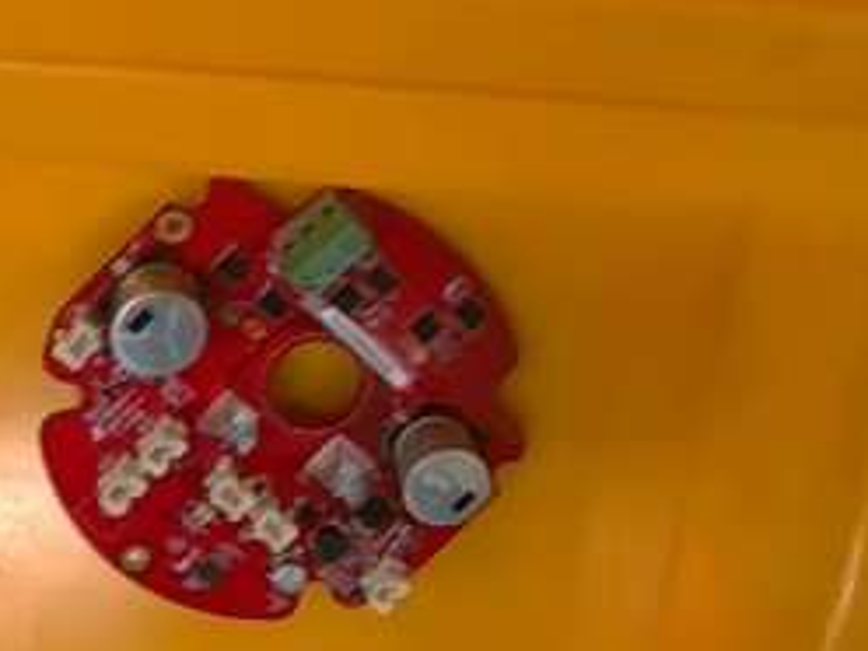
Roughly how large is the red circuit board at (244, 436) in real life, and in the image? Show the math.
Actual span ≈ 9.0 cm
Endpoints: (122, 572), (429, 231)
Span in the image = √((429 − 122)² + (572 − 231)²) = 459 px
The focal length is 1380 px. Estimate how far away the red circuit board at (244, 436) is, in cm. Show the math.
Depth = focal length × actual span ÷ span in the image = 1380 × 9.0 ÷ 459 = 27.1 cm
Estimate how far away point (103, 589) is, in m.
0.290
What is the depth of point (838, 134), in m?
0.186
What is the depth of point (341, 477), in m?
0.271
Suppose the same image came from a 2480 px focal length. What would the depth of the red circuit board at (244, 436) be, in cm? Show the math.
Depth = focal length × actual span ÷ span in the image = 2480 × 9.0 ÷ 459 = 48.6 cm
